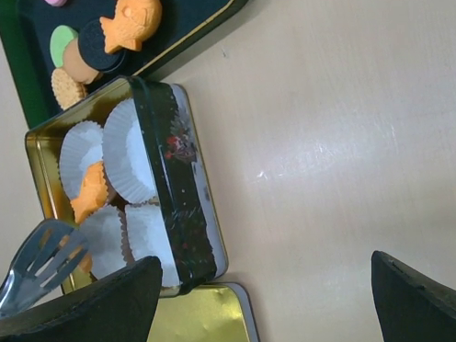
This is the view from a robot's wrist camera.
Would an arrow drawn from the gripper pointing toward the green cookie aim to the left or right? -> left
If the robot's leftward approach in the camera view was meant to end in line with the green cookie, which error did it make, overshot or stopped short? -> stopped short
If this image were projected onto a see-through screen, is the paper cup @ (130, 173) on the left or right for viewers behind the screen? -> right
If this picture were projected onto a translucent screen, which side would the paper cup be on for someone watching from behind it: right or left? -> right
